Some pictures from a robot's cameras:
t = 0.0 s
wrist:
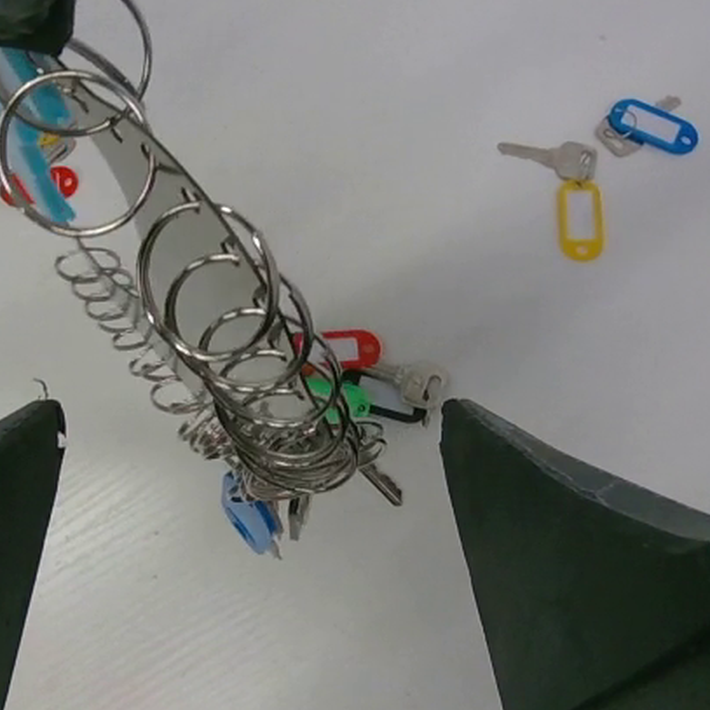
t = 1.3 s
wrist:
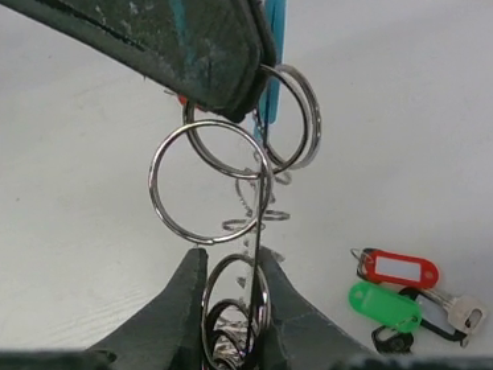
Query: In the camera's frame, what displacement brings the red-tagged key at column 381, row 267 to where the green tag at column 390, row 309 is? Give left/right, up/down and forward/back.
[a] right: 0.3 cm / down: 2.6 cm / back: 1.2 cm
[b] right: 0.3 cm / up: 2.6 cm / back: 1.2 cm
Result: a
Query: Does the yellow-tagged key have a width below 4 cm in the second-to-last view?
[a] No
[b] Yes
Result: b
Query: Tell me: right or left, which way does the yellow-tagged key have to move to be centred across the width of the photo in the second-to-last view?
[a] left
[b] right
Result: a
